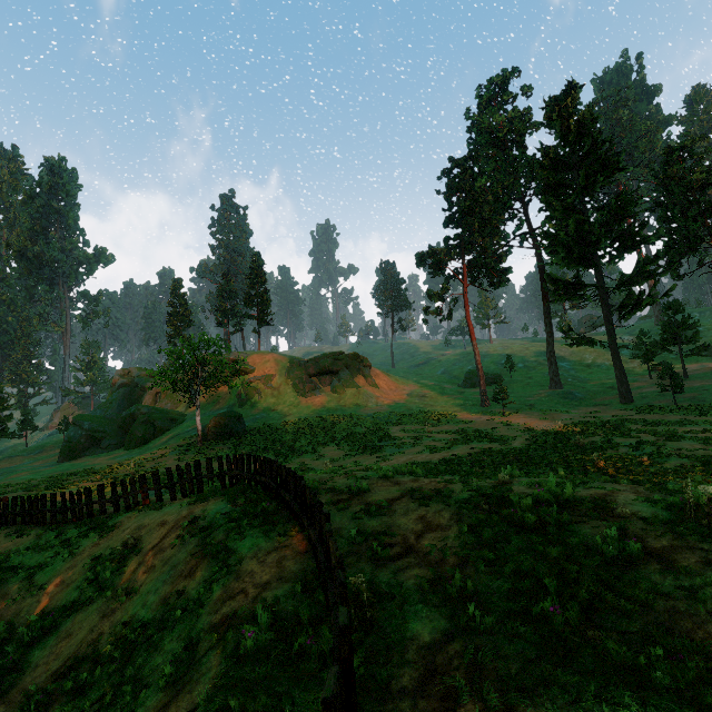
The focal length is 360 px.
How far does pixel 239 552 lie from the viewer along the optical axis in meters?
7.42

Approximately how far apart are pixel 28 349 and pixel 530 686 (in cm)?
9350

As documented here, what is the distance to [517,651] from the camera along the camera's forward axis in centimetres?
383

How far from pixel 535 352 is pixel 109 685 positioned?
7031 cm

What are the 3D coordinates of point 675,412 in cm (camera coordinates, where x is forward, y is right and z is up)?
(2741, 2462, -433)

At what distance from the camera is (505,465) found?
1730 centimetres

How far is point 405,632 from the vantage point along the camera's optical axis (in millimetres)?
4398

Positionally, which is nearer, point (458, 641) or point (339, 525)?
point (458, 641)

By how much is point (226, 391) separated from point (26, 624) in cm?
3962

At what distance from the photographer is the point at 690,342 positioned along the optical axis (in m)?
38.4

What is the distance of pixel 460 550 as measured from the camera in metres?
6.13

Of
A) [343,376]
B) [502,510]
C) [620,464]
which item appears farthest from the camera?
[343,376]

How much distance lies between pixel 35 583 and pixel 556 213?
42.4 meters

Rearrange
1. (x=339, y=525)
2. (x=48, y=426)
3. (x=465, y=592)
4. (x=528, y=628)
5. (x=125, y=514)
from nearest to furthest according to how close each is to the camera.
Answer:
1. (x=528, y=628)
2. (x=465, y=592)
3. (x=339, y=525)
4. (x=125, y=514)
5. (x=48, y=426)

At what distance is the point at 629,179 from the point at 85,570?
93.6 meters

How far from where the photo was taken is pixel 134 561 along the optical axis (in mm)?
9695

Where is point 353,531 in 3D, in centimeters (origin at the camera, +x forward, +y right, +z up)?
(704, -5, -346)

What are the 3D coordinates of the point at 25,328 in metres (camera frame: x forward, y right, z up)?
(70.62, -65.66, 5.41)

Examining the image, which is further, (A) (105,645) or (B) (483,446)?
(B) (483,446)

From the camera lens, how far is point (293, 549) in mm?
7016

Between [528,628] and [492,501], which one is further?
[492,501]

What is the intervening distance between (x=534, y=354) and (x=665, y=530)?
65.3 metres

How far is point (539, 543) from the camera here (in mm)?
5691
